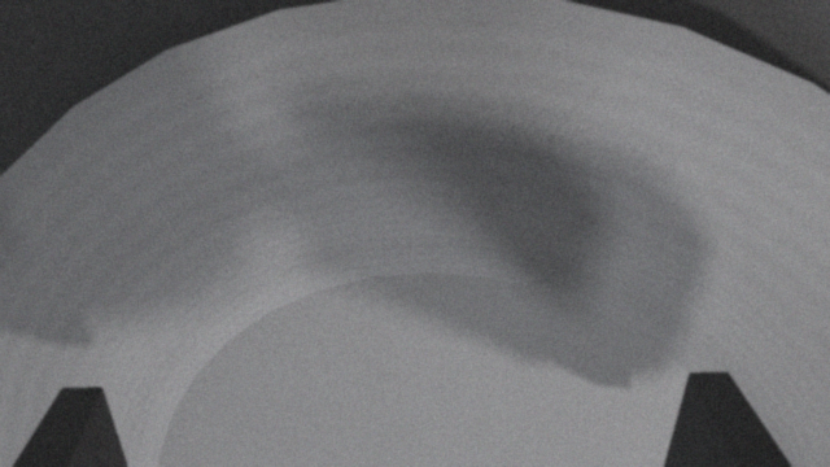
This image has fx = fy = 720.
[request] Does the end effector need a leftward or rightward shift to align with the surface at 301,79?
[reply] Left.
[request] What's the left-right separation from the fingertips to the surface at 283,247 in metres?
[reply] Left by 0.019 metres.
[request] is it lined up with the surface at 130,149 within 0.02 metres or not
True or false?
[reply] False.
